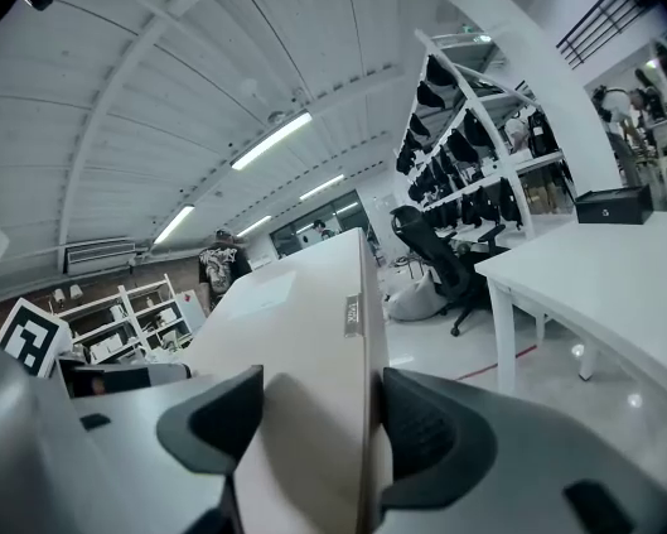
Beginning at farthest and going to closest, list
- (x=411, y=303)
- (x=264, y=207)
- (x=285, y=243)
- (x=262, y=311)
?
(x=285, y=243) → (x=264, y=207) → (x=411, y=303) → (x=262, y=311)

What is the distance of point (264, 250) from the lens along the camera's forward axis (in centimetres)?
552.6

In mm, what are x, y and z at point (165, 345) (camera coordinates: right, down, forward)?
(-3127, 1440, 2641)

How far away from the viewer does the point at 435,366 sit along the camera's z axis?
1.17m

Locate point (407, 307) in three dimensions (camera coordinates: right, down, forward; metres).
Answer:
(0.730, 0.389, 1.780)

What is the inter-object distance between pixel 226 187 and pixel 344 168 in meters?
2.91

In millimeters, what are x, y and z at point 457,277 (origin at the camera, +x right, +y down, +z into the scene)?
(898, 65, 1260)

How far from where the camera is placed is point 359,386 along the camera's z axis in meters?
0.08

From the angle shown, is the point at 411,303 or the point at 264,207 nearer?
the point at 411,303

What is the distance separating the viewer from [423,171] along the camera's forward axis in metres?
1.87

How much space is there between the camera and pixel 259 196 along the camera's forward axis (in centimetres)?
429.3

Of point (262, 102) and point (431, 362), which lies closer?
point (431, 362)

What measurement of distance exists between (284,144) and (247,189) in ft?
4.68

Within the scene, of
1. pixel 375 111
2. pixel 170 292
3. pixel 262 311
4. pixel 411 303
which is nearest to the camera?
pixel 262 311

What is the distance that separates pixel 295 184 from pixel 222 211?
6.204 feet

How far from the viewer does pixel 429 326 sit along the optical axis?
1.66m

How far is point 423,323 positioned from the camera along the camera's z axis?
5.730 feet

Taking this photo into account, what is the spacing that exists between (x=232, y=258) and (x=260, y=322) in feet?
5.67

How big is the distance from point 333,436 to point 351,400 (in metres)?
0.02

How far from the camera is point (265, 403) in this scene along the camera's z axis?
8.4cm

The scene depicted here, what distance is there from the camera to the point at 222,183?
300.2cm

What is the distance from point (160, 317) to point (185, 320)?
565 millimetres

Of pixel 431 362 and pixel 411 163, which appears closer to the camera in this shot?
pixel 431 362
